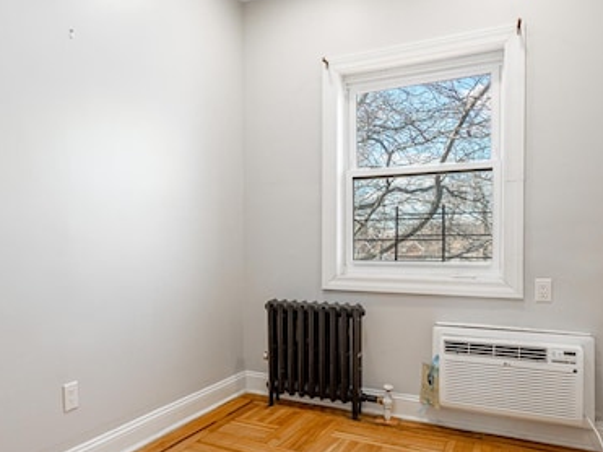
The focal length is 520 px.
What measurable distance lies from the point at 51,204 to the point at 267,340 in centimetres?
187

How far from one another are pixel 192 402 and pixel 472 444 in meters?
1.57

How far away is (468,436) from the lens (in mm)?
2976

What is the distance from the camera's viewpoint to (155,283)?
2.79 m

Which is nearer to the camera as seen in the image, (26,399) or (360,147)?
(26,399)

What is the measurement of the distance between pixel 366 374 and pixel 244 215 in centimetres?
134

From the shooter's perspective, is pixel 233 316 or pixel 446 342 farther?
pixel 233 316

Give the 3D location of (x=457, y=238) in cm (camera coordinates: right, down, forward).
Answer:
(90, 8, 327)

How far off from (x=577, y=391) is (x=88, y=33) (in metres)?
2.92

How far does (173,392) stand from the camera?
2.91 metres

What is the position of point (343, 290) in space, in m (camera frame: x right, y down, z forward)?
(0.25, 0.41, 3.36)

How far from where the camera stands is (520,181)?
3.03 meters

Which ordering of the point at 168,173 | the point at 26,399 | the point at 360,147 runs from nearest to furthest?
the point at 26,399 < the point at 168,173 < the point at 360,147

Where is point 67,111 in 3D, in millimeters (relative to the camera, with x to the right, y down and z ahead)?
(-1039, -509, 2249)

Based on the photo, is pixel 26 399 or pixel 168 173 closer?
pixel 26 399

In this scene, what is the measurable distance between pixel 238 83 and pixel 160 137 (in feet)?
3.25

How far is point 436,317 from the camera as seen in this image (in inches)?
124

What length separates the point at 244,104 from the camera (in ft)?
12.2

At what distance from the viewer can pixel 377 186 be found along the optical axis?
3.47m

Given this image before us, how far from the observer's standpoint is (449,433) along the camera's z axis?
3.01m

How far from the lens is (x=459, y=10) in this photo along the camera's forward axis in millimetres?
3195

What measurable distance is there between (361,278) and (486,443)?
112cm

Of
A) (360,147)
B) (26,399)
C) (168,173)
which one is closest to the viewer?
(26,399)
